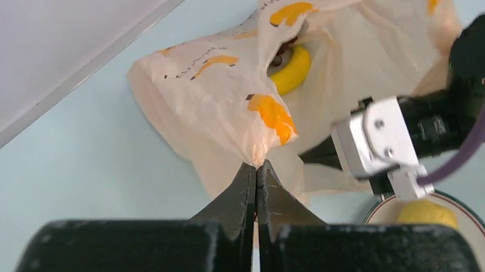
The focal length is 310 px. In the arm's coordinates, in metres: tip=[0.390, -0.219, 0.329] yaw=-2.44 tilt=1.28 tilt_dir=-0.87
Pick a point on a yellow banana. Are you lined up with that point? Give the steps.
Yellow banana: at (288, 79)
Spot straight below the gripper: (255, 228)
Gap right in the picture ≈ 0.049 m
Gap up in the picture ≈ 0.205 m
Picture right, in the arm's axes = (cos(yaw), sin(yaw)) = (cos(-2.44), sin(-2.44)) = (-0.764, -0.645)
Picture up, in the arm's axes = (-sin(yaw), cos(yaw)) = (0.645, -0.764)
Move = gap right · picture right + gap up · picture up = 0.049 · (-0.764, -0.645) + 0.205 · (0.645, -0.764) = (0.095, -0.188) m
Goal = tip + move = (0.390, -0.219) + (0.095, -0.188) = (0.485, -0.407) m
Distance to move = √(0.095² + (-0.188)²) = 0.211 m
Lined up (within 0.02 m)? 0.211 ≥ 0.02, so no
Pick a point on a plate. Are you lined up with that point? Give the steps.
Plate: at (384, 212)
Spot straight below the gripper: (255, 228)
Gap right in the picture ≈ 0.183 m
Gap up in the picture ≈ 0.020 m
Picture right, in the arm's axes = (cos(yaw), sin(yaw)) = (cos(-2.44), sin(-2.44)) = (-0.764, -0.645)
Picture up, in the arm's axes = (-sin(yaw), cos(yaw)) = (0.645, -0.764)
Move = gap right · picture right + gap up · picture up = 0.183 · (-0.764, -0.645) + 0.020 · (0.645, -0.764) = (-0.127, -0.133) m
Goal = tip + move = (0.390, -0.219) + (-0.127, -0.133) = (0.263, -0.352) m
Distance to move = √((-0.127)² + (-0.133)²) = 0.184 m
Lined up (within 0.02 m)? 0.184 ≥ 0.02, so no
